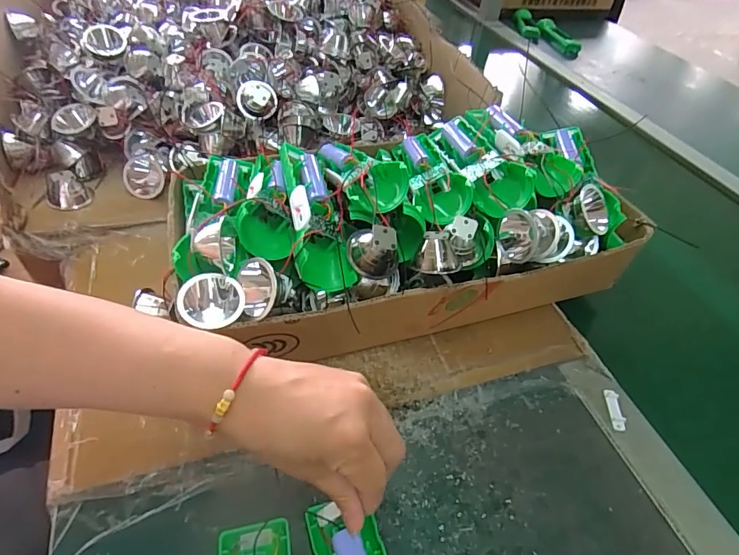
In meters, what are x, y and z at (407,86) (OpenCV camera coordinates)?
(0.047, -0.236, 0.572)

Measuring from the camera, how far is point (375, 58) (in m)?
0.575

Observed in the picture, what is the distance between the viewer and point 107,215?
1.559ft

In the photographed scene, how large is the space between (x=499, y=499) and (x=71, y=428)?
0.313 meters

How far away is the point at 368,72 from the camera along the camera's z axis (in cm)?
56.6

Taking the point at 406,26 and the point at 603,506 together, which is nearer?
the point at 603,506

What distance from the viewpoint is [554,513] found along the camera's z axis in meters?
0.321

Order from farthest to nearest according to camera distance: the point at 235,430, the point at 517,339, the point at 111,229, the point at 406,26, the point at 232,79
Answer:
the point at 406,26, the point at 232,79, the point at 111,229, the point at 517,339, the point at 235,430

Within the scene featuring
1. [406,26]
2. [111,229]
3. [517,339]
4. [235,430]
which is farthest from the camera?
[406,26]

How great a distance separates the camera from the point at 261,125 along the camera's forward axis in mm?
529

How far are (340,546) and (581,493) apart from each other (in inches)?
6.88

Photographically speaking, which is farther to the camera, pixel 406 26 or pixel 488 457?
pixel 406 26

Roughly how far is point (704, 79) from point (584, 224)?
2.060 m

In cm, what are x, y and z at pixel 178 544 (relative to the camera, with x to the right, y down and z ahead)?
(-12.2, 17.1, 30.5)

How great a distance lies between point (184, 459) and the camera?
0.336 m

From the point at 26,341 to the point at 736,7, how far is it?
8.981 ft

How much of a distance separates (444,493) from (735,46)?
2447mm

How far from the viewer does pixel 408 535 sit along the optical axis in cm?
31.2

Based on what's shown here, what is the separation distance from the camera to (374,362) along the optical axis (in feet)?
1.308

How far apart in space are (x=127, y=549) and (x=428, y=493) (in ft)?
0.649

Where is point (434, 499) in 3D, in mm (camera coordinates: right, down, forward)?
(46, 155, 328)

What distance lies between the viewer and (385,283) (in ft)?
1.238

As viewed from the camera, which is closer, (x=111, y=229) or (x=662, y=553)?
(x=662, y=553)
